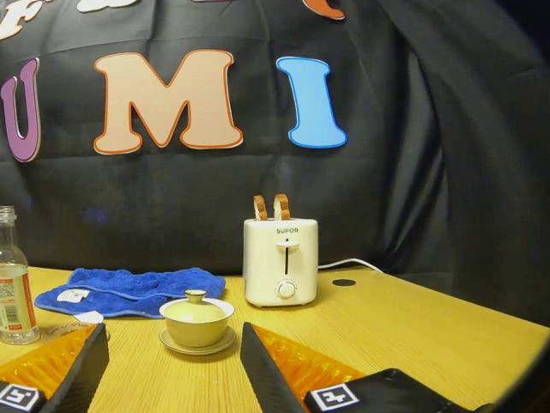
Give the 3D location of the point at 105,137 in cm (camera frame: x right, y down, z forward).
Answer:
(-40.8, -20.2, 56.0)

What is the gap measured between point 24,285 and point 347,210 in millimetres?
732

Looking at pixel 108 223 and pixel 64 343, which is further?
pixel 108 223

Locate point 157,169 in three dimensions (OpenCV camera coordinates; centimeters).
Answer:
(-28.4, -10.6, 61.8)

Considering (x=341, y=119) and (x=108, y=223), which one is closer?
(x=108, y=223)

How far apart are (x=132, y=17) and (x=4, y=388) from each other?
3.174 ft

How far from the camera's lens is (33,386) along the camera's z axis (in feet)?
0.16

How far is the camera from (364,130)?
74.4 cm

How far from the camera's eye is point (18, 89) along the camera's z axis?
0.45 metres

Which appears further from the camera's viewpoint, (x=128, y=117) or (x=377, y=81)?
(x=377, y=81)

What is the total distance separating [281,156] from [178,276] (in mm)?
420

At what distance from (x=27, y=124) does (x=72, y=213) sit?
328 millimetres

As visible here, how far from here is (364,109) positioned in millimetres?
746

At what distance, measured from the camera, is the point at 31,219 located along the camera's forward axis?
0.53 metres

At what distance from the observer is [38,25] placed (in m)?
0.47

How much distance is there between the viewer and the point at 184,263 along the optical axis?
26.48 inches

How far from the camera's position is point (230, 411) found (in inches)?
7.07

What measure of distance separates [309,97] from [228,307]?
2.099 ft

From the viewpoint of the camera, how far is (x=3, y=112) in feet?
1.54

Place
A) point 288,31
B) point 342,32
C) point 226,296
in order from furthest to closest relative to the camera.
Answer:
point 342,32, point 288,31, point 226,296

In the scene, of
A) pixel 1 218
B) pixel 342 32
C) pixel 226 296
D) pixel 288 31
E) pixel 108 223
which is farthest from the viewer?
pixel 342 32

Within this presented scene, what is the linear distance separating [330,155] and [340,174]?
2.42 inches

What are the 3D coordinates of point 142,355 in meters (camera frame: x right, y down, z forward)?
(-0.143, 0.211, 0.258)
